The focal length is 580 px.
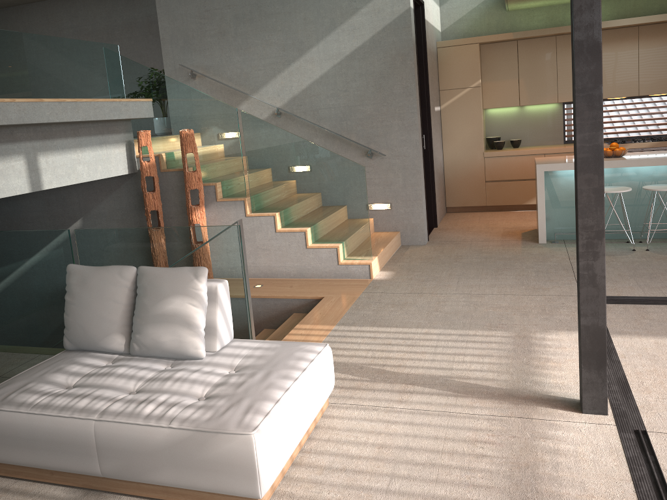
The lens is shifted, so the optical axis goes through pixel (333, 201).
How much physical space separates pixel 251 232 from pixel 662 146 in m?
5.69

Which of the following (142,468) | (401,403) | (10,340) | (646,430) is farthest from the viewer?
(10,340)

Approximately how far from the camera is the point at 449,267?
19.2ft

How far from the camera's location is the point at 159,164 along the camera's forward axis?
6221 millimetres

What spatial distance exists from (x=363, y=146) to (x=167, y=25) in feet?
9.98

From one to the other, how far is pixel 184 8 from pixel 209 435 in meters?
6.22

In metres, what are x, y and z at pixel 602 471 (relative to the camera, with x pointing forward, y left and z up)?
(2.51, -1.17, -1.18)

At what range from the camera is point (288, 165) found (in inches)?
231

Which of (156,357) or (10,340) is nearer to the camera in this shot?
(156,357)

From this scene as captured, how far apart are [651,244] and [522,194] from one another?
2498 millimetres

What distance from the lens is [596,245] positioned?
9.24ft

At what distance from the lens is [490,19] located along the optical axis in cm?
876

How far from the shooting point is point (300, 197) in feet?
19.3

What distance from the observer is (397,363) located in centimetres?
375

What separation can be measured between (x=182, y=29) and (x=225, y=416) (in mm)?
6072

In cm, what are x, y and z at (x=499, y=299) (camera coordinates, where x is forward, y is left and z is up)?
(480, -139, -81)

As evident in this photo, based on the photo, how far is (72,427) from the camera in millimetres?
2591

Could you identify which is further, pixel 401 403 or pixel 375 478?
pixel 401 403

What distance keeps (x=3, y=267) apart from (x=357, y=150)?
3.98 metres

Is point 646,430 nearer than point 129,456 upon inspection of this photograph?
No

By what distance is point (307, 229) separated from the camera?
582 cm

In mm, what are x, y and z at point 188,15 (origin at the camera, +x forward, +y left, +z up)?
(7367, 1855, 2379)

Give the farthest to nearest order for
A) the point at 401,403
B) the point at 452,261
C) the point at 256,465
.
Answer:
the point at 452,261
the point at 401,403
the point at 256,465
